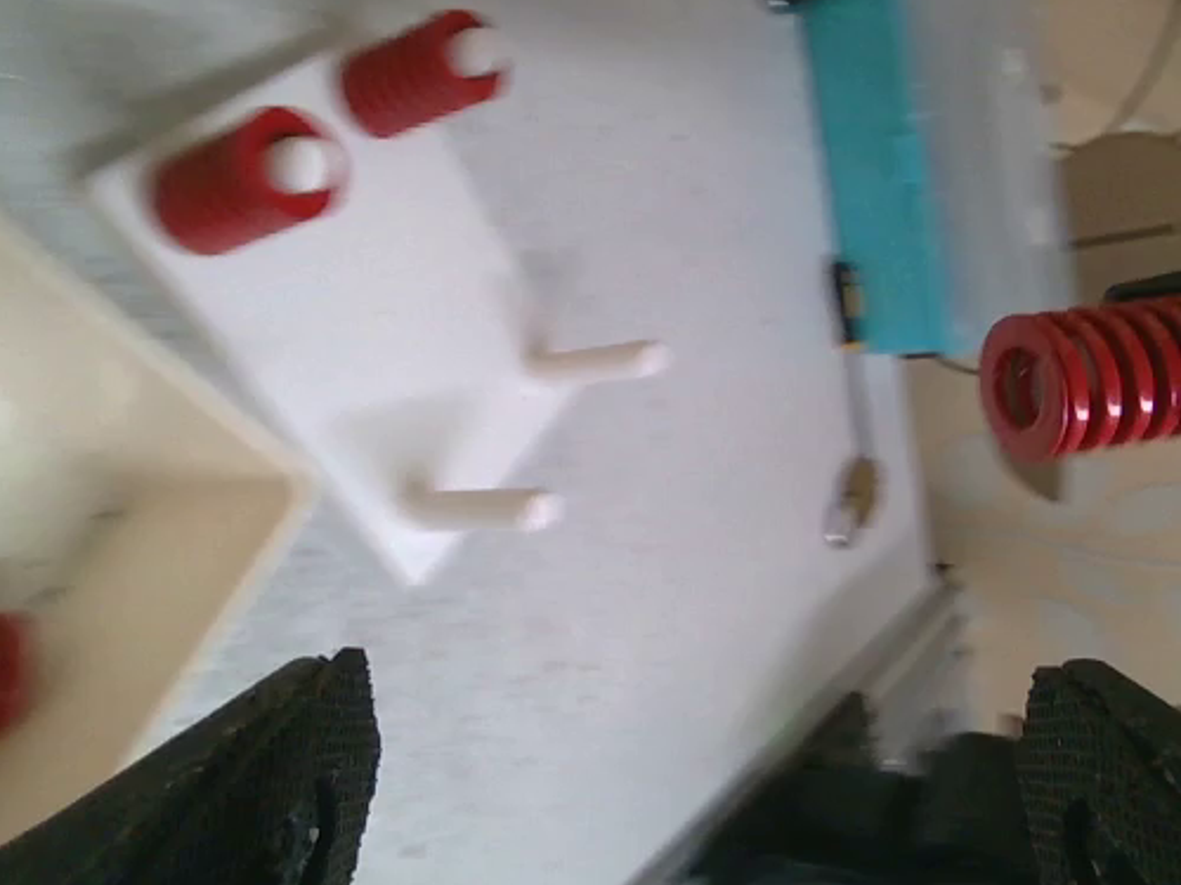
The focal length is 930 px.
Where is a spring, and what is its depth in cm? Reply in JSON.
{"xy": [1080, 378], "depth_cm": 16.1}
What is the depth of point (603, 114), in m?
0.447
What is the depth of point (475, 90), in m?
0.290
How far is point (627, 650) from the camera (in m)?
0.428
